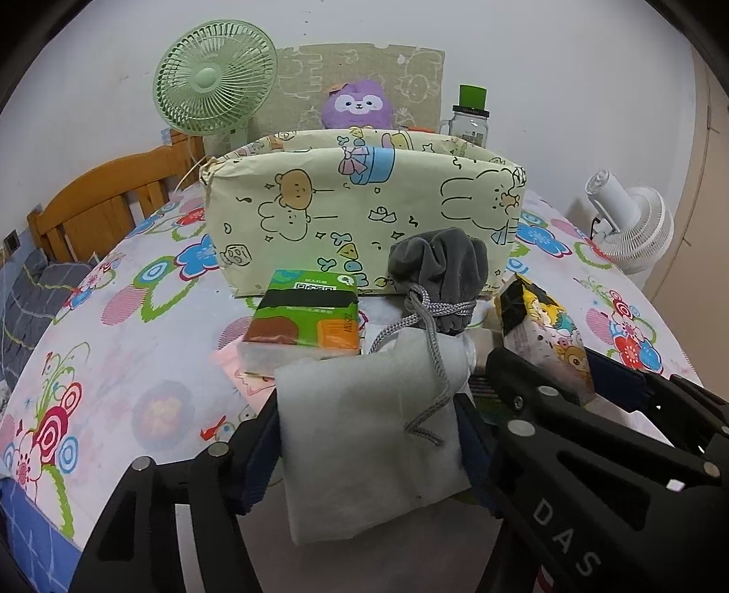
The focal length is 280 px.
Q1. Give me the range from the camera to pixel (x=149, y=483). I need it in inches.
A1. 1.8

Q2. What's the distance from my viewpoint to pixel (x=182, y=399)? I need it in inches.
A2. 5.1

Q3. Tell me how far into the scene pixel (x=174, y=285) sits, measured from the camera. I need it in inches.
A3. 8.4

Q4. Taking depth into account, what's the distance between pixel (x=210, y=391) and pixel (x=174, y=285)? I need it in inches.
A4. 5.2

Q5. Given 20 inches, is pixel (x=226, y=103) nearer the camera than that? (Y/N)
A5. Y

